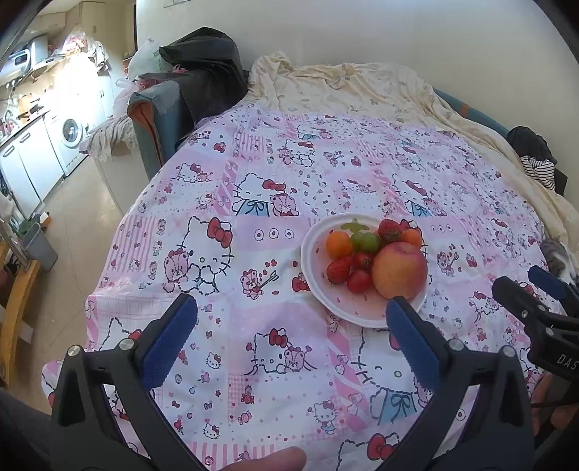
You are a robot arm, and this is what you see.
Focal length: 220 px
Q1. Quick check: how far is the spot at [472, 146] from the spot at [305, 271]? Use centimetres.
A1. 99 centimetres

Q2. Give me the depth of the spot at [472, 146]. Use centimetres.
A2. 69 centimetres

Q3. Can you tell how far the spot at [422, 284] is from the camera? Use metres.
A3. 0.25 metres

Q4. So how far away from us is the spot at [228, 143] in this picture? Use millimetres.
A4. 464 millimetres

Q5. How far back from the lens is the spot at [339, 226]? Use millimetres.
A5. 358 millimetres

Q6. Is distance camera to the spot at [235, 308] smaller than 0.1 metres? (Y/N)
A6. N

